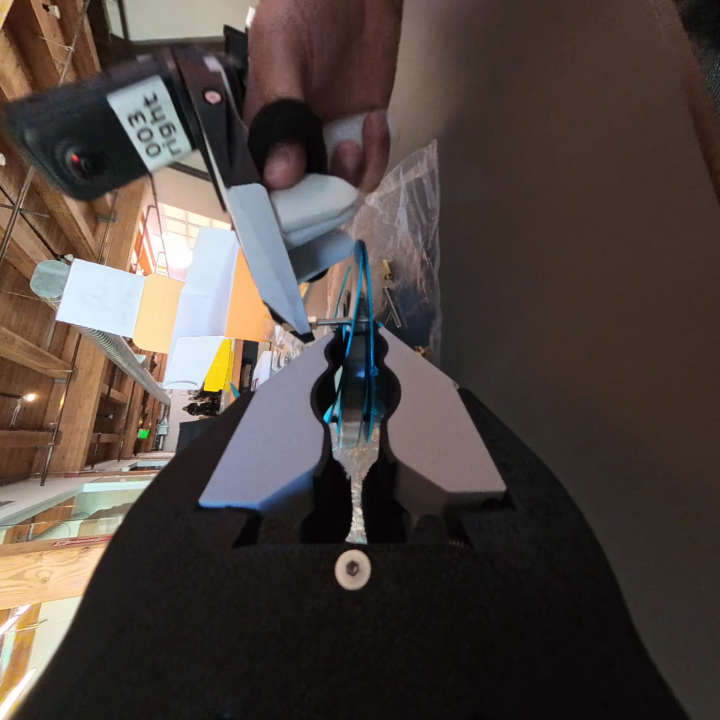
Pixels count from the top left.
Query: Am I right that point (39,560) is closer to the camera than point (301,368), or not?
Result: No.
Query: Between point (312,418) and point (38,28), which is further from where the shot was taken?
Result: Point (38,28).
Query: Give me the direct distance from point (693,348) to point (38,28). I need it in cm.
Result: 672.7 cm.
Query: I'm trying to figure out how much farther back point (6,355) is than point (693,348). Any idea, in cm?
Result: 411.7 cm.
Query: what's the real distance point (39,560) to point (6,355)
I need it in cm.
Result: 398.2 cm.
